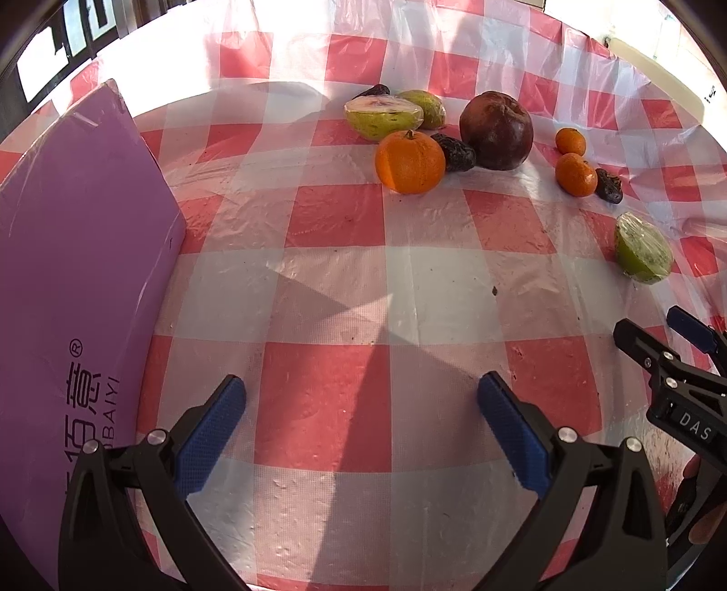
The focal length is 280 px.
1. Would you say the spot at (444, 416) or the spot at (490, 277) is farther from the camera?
the spot at (490, 277)
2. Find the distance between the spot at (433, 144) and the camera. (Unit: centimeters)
approx. 14.9 centimetres
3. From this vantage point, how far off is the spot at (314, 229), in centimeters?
approx. 15.7 centimetres
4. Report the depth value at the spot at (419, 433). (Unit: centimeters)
approx. 10.4 centimetres
